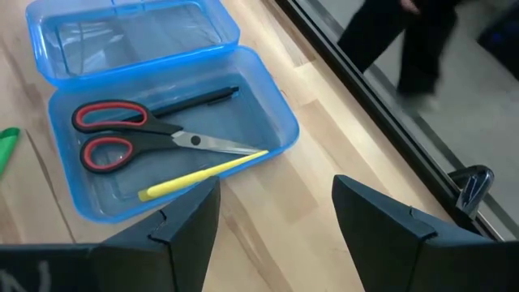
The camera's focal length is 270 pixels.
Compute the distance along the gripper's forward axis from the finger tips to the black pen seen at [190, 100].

approx. 20.2 centimetres

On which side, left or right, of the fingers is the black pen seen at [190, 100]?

left

